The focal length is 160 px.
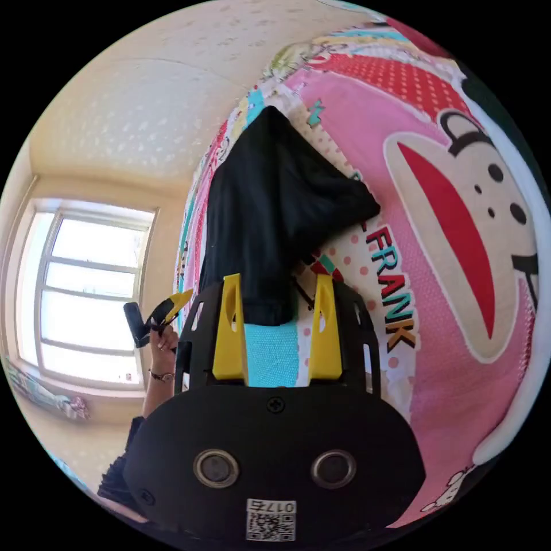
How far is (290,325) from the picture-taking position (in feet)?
0.539

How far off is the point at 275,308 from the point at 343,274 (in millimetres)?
74

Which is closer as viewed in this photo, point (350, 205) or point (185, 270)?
point (350, 205)

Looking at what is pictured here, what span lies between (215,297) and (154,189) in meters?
1.783

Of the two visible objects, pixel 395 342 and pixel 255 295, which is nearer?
pixel 395 342

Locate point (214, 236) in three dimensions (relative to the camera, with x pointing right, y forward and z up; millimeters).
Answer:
(-104, 260, 79)

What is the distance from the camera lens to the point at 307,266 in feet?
0.526

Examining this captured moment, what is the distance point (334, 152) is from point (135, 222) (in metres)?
1.830

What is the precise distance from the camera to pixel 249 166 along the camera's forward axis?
0.620 feet

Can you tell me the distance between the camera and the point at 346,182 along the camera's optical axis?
4.30 inches

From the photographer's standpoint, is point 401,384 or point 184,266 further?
point 184,266

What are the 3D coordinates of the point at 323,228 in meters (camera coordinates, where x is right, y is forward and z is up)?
(0.042, 0.127, 0.045)

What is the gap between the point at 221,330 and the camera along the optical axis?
76 mm

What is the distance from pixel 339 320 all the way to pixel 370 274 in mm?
56

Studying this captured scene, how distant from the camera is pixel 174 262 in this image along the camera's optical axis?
1217 mm

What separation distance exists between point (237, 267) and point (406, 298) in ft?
0.588

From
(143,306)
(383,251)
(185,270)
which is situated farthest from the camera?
(143,306)

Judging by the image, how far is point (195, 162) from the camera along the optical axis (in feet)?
3.282

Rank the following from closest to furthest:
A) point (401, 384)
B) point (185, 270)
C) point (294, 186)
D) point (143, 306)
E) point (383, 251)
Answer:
point (401, 384)
point (383, 251)
point (294, 186)
point (185, 270)
point (143, 306)

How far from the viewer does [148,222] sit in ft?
4.075

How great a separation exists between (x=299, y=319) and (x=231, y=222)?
0.537ft

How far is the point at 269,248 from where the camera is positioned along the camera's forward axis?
155mm

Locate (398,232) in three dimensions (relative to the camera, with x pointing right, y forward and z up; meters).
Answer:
(0.092, 0.095, 0.036)
